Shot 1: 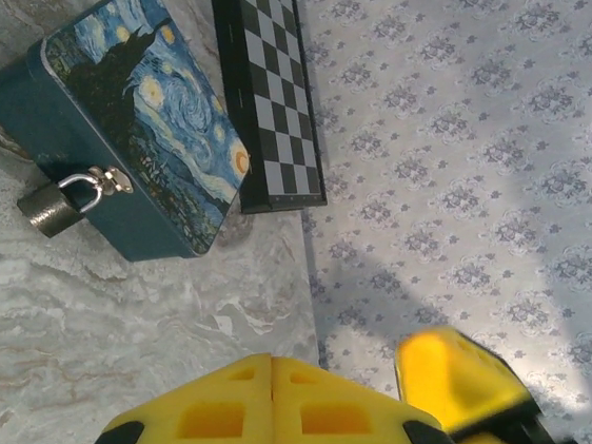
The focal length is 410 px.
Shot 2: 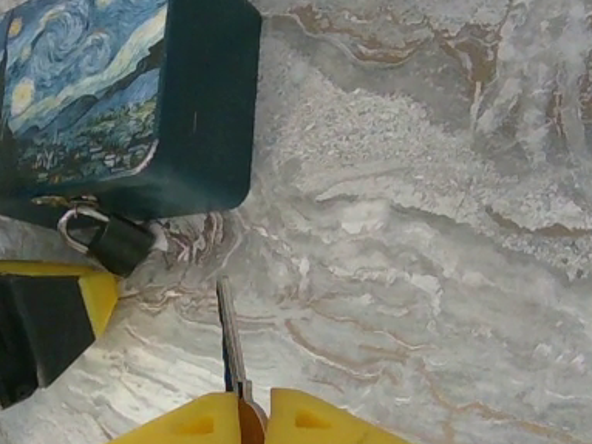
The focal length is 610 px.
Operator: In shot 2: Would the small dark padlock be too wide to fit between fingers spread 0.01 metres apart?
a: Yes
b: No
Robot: a: Yes
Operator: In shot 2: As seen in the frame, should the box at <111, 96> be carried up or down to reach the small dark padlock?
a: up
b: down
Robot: b: down
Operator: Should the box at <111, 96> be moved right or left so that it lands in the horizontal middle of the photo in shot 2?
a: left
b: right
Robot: b: right
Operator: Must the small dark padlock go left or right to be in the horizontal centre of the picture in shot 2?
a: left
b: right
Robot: b: right
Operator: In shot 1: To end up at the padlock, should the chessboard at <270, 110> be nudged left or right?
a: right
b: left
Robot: b: left
